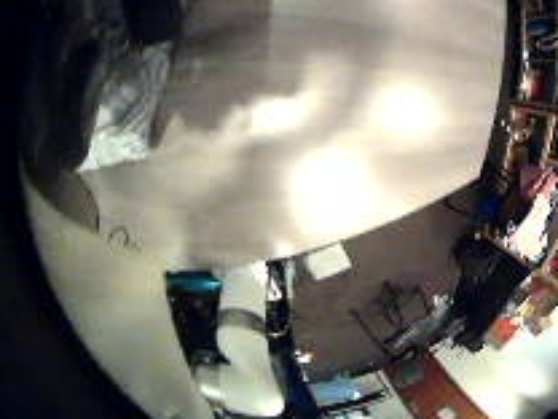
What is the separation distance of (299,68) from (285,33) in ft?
0.16

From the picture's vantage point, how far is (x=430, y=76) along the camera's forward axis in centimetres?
19.6

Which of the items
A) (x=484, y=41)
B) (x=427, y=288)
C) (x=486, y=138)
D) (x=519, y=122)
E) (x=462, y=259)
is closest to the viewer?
(x=484, y=41)

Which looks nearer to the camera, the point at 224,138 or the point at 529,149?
the point at 224,138

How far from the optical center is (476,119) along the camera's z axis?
0.22 metres

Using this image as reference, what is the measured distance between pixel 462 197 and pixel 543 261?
0.98m

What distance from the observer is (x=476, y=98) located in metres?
0.20

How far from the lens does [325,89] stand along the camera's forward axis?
229 millimetres

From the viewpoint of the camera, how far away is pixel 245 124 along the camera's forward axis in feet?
0.87

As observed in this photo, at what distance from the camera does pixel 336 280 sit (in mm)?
1672

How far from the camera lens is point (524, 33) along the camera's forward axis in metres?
0.28

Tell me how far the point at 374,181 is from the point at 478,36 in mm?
343

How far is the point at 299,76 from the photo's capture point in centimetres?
22.3

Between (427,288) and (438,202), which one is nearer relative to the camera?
(438,202)

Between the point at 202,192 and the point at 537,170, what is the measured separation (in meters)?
1.55

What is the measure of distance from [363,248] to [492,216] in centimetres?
122.2

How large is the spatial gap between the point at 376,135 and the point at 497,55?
32.6 cm

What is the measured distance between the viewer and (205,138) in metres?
0.28

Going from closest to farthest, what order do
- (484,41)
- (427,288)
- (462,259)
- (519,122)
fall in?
(484,41)
(519,122)
(462,259)
(427,288)

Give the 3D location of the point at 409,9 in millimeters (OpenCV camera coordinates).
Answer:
(152, -274, 144)

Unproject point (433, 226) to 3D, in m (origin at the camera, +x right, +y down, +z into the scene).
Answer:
(1.229, 0.244, 1.414)

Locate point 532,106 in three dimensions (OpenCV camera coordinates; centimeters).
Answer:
(192.7, -64.3, 55.6)

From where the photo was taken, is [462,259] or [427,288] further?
[427,288]
